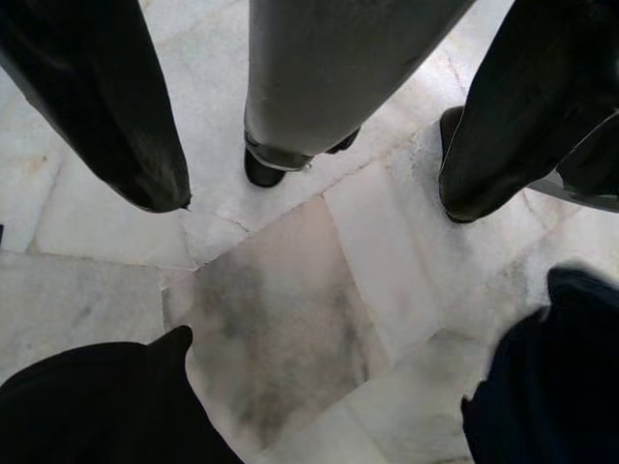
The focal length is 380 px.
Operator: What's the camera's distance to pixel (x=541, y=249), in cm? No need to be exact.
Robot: About 68cm from the camera.
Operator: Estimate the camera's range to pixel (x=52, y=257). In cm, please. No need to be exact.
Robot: Close to 59cm.
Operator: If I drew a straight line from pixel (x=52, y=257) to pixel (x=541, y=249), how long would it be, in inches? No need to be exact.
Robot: ~32in
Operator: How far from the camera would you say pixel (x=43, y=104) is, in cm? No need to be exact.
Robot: Roughly 7cm from the viewpoint.
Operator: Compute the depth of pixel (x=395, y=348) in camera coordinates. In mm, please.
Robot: It's roughly 654mm from the lens.
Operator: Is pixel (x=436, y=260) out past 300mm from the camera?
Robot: yes
